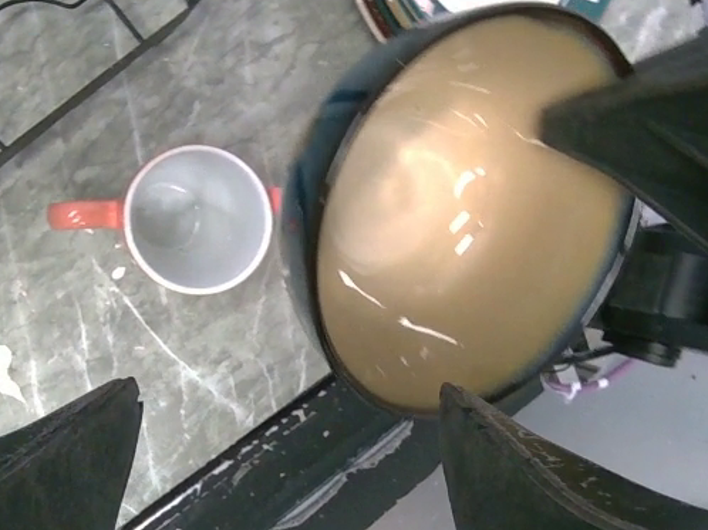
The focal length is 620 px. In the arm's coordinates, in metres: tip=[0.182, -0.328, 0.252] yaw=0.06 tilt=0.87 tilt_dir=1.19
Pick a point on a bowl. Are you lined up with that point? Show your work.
Bowl: at (464, 220)
Spot straight below the gripper: (119, 305)
Error right in the picture ≈ 0.093 m
Error up in the picture ≈ 0.046 m
Picture right, in the arm's axes = (cos(yaw), sin(yaw)) = (cos(0.06), sin(0.06)) = (0.998, 0.060)
Picture up, in the arm's axes = (-sin(yaw), cos(yaw)) = (-0.060, 0.998)
Move = error right × picture right + error up × picture up = 0.093 × (0.998, 0.060) + 0.046 × (-0.060, 0.998) = (0.090, 0.051) m
Goal = tip + move = (0.182, -0.328) + (0.090, 0.051) = (0.272, -0.277) m
Length of the move = √(0.090² + 0.051²) = 0.103 m
Lined up (within 0.02 m)? 0.103 ≥ 0.02, so no
